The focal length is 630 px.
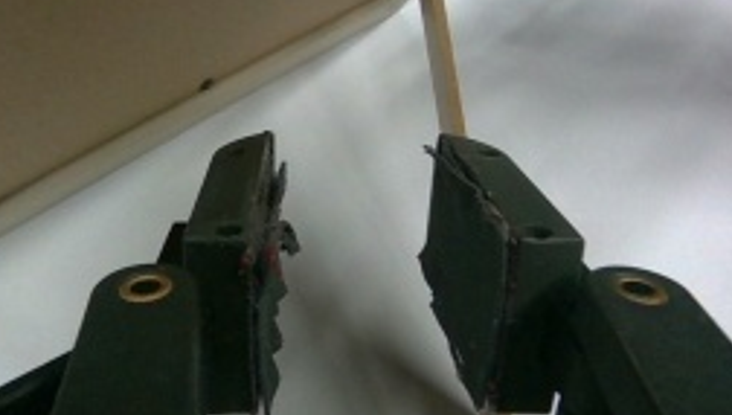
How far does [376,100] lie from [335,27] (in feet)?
0.117

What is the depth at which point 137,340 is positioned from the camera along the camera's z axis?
6.3 cm

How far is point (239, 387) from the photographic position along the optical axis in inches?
3.14

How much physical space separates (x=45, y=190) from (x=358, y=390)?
120 millimetres

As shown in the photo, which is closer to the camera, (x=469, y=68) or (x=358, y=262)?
(x=358, y=262)

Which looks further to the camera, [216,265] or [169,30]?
[169,30]

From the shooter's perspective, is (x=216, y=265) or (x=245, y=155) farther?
(x=245, y=155)

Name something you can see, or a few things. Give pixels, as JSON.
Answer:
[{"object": "prop leg", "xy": [437, 39]}]

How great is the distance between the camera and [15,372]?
0.181 meters

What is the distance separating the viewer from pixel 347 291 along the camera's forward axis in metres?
0.218

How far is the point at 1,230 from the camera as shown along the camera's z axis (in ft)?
0.650

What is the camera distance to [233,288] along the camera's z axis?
7.7cm

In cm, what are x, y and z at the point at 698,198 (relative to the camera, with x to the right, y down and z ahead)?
(13.5, -0.4, 27.3)

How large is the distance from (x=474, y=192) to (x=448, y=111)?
6.2 cm

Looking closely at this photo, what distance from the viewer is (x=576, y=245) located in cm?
7.8

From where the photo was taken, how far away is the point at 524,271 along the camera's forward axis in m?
0.079

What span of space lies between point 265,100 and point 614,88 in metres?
0.164

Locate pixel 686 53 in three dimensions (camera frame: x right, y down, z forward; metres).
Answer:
(0.160, -0.078, 0.331)
